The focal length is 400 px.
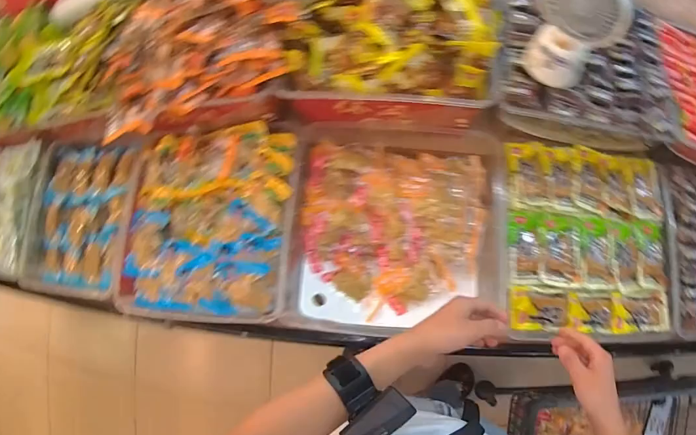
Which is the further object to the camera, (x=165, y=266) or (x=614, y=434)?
(x=165, y=266)

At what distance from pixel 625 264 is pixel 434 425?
1.238ft

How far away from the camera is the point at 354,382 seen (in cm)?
35.1

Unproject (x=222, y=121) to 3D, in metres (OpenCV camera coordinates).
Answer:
(-0.202, -0.152, 0.606)

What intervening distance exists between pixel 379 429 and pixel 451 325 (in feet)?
0.414

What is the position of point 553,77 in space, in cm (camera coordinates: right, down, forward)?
(25.2, -18.6, 44.5)

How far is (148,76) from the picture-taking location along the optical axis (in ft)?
1.816

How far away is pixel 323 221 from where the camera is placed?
0.590 meters

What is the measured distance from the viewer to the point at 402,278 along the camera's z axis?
595mm

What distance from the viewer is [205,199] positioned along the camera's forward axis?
0.619 m

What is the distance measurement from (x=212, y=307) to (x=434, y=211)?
1.172 feet

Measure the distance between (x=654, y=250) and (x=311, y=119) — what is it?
571 millimetres

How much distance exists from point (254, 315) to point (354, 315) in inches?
5.93

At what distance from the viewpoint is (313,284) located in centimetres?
60.1

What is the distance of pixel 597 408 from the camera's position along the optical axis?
1.117 ft

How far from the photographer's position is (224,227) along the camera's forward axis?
1.936 ft

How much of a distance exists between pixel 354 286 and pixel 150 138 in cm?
43.4

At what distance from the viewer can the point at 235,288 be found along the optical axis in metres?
0.554

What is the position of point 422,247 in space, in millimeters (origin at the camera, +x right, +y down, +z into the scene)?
(111, 45, 590)
